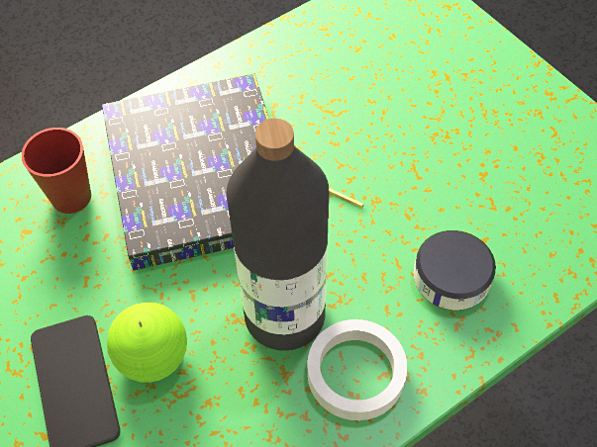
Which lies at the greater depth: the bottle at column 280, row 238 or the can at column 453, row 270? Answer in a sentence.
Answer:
Given the bottle at column 280, row 238 and the can at column 453, row 270, the farther one from the lens is the can.
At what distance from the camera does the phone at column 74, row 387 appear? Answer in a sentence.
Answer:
The phone at column 74, row 387 has a depth from the camera of 86.1 centimeters.
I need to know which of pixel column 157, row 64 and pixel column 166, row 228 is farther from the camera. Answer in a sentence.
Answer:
Ranking pixel column 157, row 64 and pixel column 166, row 228 by depth, the farther comes out as pixel column 157, row 64.
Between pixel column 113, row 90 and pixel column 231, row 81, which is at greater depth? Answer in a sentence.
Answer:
Looking at pixel column 113, row 90 and pixel column 231, row 81, the one further back is pixel column 113, row 90.
